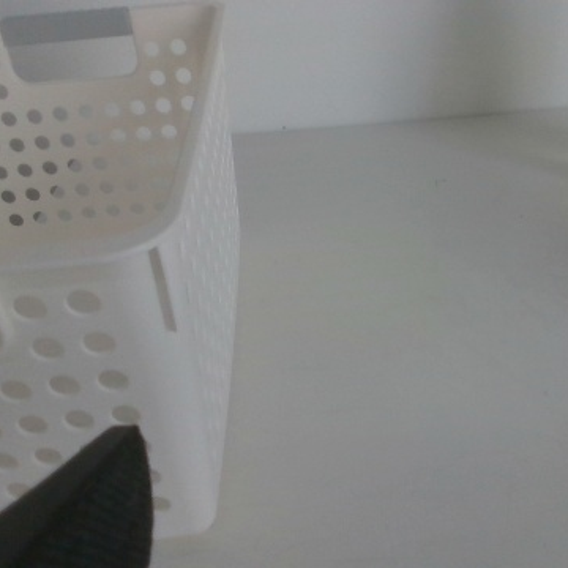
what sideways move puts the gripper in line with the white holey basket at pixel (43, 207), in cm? Left: 19.7 centimetres.
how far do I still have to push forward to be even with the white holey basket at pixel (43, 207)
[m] Approximately 0.340 metres.
